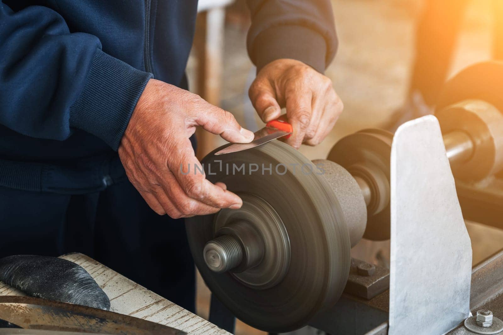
The camera is separated from the ribbed cuff at <108, 98> by 820 mm.
The knife blade at <263, 135> sits 892 mm from the camera.
Point <372, 274> sits 882 mm from the camera.
Looking through the camera, point <89, 228> is about 1039 mm away.
The ribbed cuff at <108, 98> and the knife blade at <263, 135> sit about 182 mm from each other.
The picture puts point <103, 227> at a depth of 1065 mm.
Measured in 3D, the distance from point <89, 228> to point <103, 227> is 29 mm.
Point <20, 235> appears at a camera distance of 982 mm.
